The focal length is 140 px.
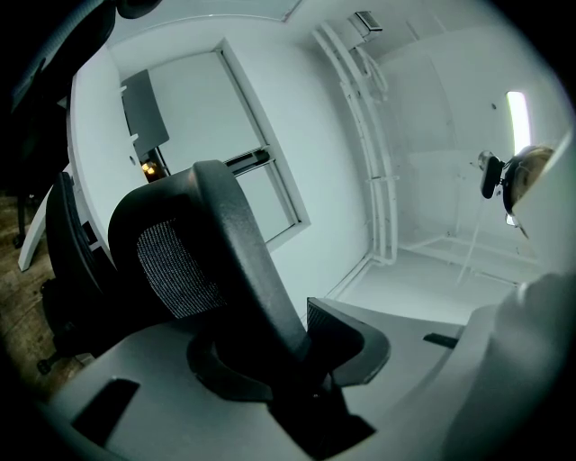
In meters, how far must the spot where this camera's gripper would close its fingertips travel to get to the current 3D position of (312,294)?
1.619

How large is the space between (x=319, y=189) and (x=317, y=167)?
0.740 feet

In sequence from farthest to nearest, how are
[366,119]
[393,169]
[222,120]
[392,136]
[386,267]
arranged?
1. [386,267]
2. [393,169]
3. [392,136]
4. [366,119]
5. [222,120]

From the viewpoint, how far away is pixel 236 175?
3.469 ft

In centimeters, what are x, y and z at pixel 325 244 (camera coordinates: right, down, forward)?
(41.5, 13.6, 148.9)

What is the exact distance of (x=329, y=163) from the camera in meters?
1.337

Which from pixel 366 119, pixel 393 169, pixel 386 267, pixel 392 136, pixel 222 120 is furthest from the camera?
pixel 386 267

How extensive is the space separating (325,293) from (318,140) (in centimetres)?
179.4

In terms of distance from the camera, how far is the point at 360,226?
1.811 meters

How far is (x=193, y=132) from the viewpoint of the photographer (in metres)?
0.793

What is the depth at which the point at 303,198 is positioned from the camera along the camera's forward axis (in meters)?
1.239

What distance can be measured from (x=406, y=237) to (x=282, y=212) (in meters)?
2.117

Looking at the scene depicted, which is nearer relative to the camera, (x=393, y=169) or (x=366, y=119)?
(x=366, y=119)

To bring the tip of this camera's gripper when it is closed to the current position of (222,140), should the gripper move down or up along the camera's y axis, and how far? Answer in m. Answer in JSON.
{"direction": "up", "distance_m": 0.799}

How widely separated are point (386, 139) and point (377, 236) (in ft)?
4.635

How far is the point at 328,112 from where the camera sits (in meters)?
1.224

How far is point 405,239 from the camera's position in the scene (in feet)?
6.025

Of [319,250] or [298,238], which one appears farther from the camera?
[319,250]

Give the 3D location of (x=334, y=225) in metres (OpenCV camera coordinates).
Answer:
(0.528, -0.077, 1.513)

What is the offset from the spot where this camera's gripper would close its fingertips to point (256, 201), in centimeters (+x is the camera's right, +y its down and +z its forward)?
(-29.2, -33.7, 110.1)

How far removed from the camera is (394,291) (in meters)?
1.573

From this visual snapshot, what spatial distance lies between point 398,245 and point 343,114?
206.0 centimetres

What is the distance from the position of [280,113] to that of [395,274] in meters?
2.572

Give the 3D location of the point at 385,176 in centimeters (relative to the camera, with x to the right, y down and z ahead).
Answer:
(110.9, -63.1, 130.1)

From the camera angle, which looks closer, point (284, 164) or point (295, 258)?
point (284, 164)

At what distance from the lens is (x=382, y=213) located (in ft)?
5.176

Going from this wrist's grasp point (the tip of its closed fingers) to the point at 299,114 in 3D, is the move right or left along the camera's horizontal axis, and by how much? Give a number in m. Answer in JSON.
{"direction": "right", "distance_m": 0.098}
